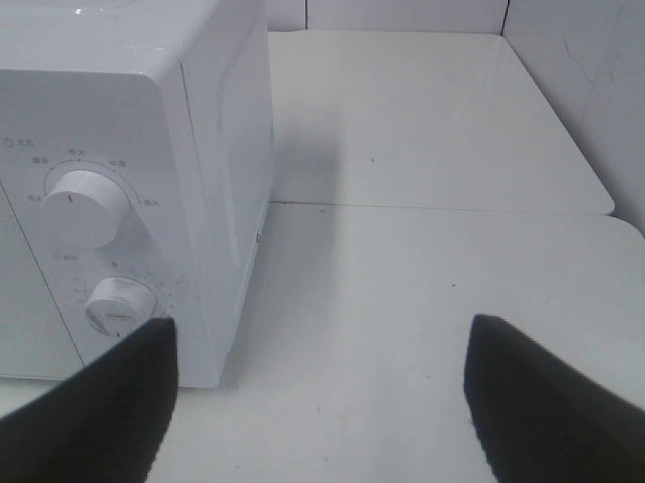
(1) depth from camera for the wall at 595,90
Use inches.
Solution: 25.6 inches.
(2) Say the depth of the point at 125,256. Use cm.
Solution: 28.4 centimeters, roughly.
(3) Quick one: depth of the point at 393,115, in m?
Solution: I'd estimate 0.748 meters.
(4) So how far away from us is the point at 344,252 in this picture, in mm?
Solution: The camera is 506 millimeters from the point at 344,252.
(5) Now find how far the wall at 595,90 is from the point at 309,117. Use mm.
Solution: I'd say 378 millimeters.
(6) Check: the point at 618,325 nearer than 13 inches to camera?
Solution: Nope
